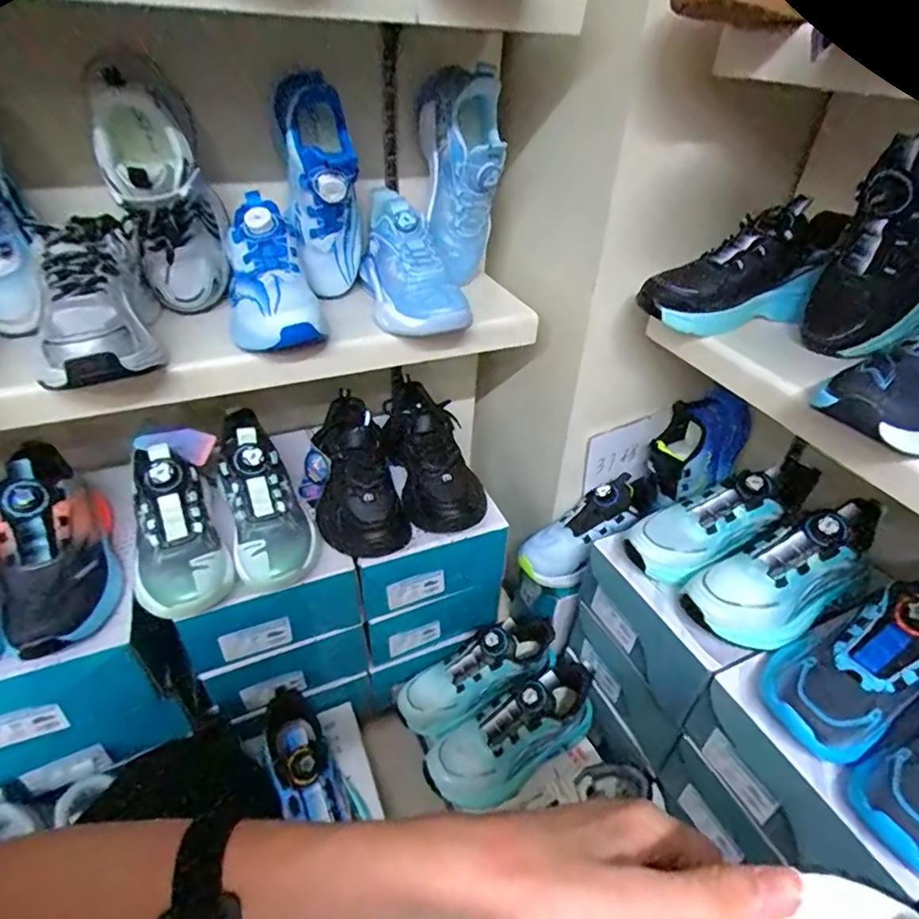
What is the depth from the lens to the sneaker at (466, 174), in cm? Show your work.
Edge pixels: (449, 65), (469, 282)
Physical size parallel to the image plane ≈ 27.1 cm
Size in pixels = √((469 - 449)² + (282 - 65)²) = 218 px
Focal length ≈ 540 px
Distance from the camera = focal length × physical size / size in pixels = 540 × 27.1 / 218 = 67.1 cm
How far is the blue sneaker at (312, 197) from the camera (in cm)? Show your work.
Edge pixels: (304, 70), (343, 296)
Physical size parallel to the image plane ≈ 25.8 cm
Size in pixels = √((343 - 304)² + (296 - 70)²) = 229 px
Distance from the camera = focal length × physical size / size in pixels = 540 × 25.8 / 229 = 60.8 cm
